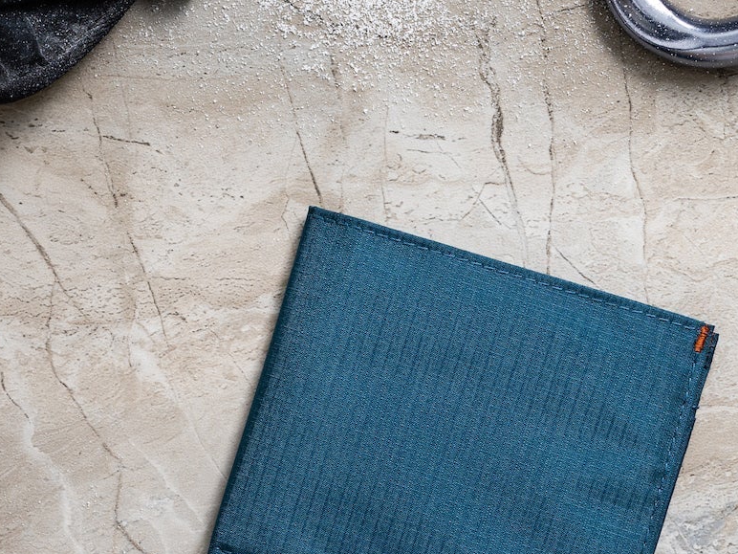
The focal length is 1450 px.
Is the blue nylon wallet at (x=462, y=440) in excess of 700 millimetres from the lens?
no
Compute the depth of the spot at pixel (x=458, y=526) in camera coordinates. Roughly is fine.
I'd say 38 centimetres.
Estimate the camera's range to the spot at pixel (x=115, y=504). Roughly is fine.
39 centimetres, roughly.
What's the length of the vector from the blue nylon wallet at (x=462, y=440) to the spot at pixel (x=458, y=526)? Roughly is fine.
Estimated: 2 centimetres.
